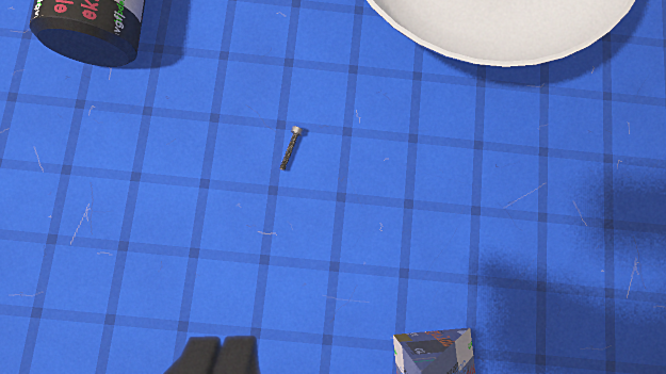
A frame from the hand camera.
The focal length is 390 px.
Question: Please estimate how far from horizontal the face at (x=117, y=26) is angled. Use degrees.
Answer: 63

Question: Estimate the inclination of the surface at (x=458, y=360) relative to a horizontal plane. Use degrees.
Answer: 55

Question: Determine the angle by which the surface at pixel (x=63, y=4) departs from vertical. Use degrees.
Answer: 84

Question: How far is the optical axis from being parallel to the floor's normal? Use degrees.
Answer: 8

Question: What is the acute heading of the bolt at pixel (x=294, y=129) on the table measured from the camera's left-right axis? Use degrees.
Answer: 70

